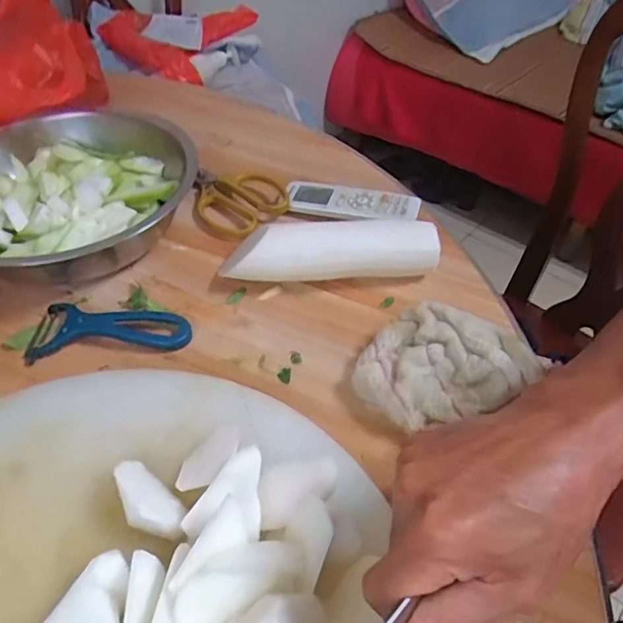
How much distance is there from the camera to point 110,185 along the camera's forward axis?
53.9 cm

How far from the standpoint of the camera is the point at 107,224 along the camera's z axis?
50.9 cm

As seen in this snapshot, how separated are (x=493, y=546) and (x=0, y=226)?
1.665 feet

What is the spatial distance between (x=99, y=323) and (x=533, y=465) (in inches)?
15.17

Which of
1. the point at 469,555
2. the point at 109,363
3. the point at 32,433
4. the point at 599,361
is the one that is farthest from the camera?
the point at 109,363

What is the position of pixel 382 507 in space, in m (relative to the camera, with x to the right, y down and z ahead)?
(0.046, 0.127, 0.341)

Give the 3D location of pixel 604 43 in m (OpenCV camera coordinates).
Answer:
(0.368, -0.337, 0.661)

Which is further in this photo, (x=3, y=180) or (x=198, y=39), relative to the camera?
(x=198, y=39)

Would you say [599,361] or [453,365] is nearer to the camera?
[599,361]

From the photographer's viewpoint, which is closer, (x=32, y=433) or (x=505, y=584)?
(x=505, y=584)

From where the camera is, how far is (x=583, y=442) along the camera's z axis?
24.4 cm

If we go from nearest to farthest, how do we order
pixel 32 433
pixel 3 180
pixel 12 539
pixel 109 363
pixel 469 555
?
1. pixel 469 555
2. pixel 12 539
3. pixel 32 433
4. pixel 109 363
5. pixel 3 180

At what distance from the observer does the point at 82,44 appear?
0.695 meters

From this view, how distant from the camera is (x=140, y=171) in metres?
0.621

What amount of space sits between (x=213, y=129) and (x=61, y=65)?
198 millimetres

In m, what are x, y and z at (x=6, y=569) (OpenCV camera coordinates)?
(-0.191, 0.161, 0.329)

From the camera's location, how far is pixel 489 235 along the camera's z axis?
161.1cm

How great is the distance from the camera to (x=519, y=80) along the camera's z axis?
1396 millimetres

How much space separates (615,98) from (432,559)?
1407 millimetres

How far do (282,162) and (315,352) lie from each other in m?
0.311

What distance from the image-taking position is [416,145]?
5.403 feet

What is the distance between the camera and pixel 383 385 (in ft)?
1.377

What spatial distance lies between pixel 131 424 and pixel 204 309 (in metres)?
0.153
